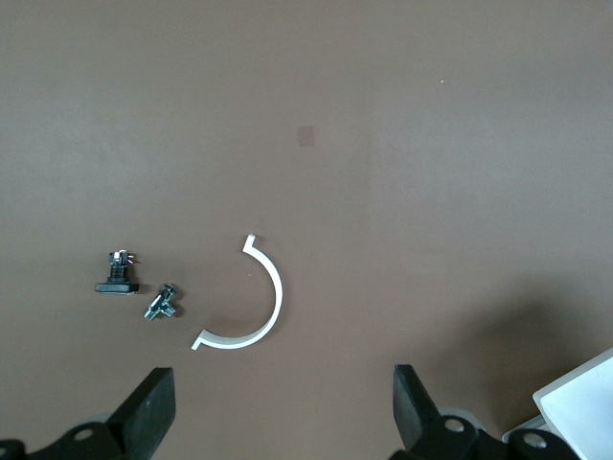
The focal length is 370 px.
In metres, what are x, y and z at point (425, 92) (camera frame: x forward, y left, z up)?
(0.540, -0.170, 0.207)

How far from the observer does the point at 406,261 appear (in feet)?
1.852

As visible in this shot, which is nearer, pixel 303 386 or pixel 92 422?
pixel 92 422

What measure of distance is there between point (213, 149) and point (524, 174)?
1.529 ft

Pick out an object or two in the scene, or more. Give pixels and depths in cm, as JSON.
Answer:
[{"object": "strip", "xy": [278, 291], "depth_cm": 55.7}]

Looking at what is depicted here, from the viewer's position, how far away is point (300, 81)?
0.538 metres

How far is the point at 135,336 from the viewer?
57.3cm

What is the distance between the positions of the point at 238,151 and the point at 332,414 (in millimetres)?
433

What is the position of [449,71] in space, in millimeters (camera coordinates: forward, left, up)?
(538, -204, 237)

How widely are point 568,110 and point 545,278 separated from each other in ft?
0.829

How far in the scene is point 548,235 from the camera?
56.2cm

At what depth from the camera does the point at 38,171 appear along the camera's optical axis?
1.798ft

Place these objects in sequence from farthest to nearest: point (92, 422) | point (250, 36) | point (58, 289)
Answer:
point (58, 289) → point (250, 36) → point (92, 422)

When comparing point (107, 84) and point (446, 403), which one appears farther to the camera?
point (446, 403)

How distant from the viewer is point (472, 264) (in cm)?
56.6

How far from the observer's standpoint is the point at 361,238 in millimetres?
561

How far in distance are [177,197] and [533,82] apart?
1.808 ft

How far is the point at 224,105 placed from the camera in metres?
0.541
